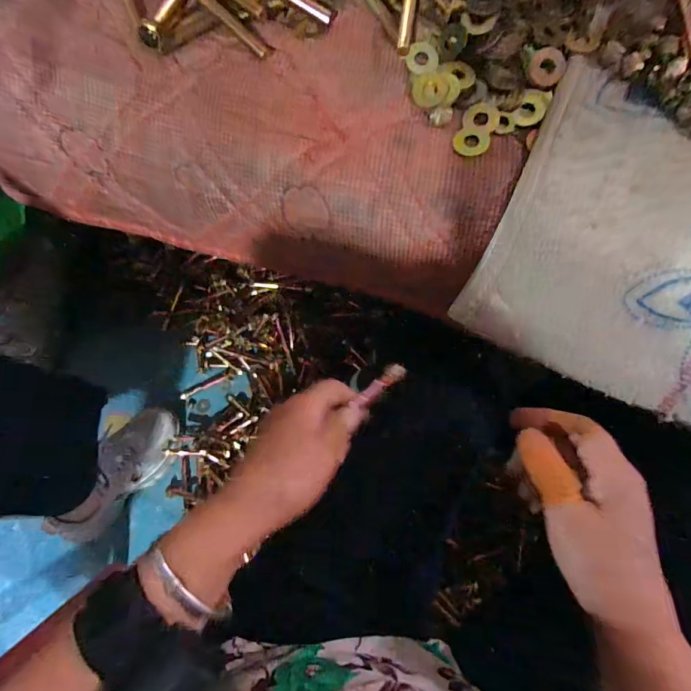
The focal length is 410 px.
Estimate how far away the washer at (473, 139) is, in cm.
28.3
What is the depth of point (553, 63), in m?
0.29
